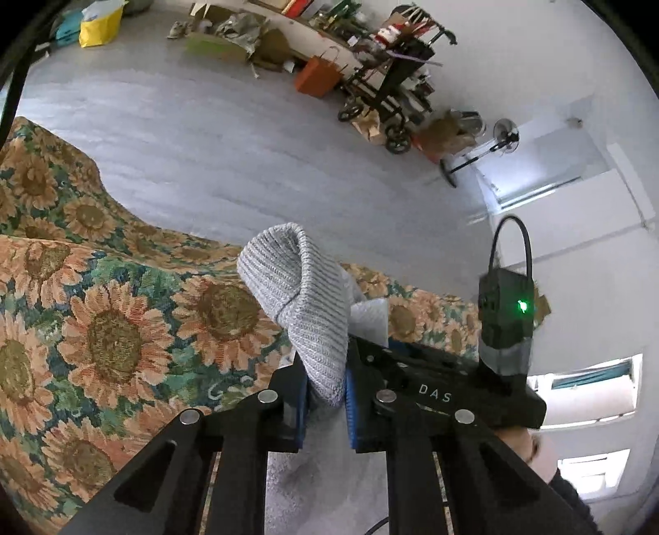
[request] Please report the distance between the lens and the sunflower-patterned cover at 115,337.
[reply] about 4.9 inches
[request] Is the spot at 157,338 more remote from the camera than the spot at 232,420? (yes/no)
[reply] yes
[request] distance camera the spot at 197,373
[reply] about 6.1 inches
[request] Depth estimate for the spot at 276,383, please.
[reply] about 3.4 inches
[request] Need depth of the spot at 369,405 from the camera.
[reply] about 3.0 inches
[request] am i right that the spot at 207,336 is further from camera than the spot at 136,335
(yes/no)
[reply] yes
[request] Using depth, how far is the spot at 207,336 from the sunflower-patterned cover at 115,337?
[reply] about 2.8 inches
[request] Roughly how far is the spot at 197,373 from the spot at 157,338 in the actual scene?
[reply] about 1.5 inches
